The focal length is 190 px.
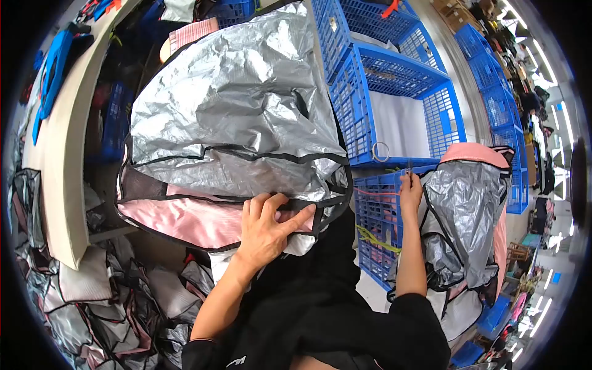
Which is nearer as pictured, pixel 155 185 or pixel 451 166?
pixel 155 185

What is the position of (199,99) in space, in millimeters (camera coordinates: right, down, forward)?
(-105, -90, 171)

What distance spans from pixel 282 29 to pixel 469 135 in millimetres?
2241

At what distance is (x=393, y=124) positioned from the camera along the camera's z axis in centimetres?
118.2

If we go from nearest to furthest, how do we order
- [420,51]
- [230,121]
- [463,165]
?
1. [230,121]
2. [463,165]
3. [420,51]

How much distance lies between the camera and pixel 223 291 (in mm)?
304

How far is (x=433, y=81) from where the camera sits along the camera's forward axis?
0.902 m

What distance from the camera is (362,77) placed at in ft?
2.389

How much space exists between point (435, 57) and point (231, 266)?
163.2cm

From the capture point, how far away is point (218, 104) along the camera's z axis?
18.3cm

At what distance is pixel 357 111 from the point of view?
2.812 ft

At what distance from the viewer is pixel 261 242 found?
1.046 feet

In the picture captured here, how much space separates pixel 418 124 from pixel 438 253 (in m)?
1.129

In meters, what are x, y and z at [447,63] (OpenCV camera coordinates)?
(1.847, -1.461, 1.369)

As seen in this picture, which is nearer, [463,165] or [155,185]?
[155,185]

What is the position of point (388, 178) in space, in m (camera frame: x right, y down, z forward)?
(0.393, -0.019, 0.740)

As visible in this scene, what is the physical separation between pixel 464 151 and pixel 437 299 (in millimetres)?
528

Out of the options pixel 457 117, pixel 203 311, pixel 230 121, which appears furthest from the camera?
pixel 457 117

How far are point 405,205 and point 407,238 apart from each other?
0.306 ft

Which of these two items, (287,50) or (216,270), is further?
(216,270)

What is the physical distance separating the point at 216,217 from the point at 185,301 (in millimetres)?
776

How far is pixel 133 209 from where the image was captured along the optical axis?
31.4cm

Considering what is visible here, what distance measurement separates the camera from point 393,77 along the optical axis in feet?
3.223
